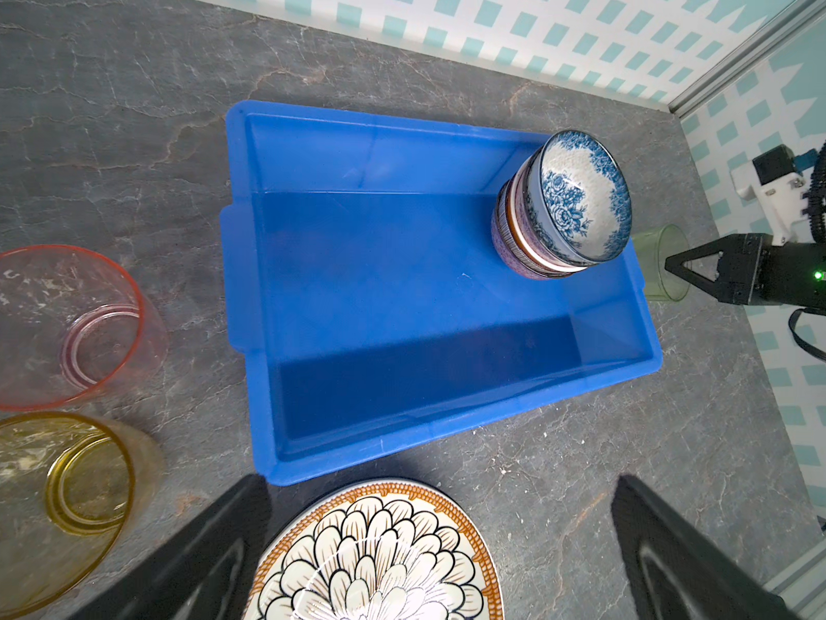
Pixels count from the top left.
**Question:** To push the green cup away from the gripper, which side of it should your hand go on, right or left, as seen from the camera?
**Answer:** left

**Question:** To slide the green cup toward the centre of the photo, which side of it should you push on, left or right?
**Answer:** right

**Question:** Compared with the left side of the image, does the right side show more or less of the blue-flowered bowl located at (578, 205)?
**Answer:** more

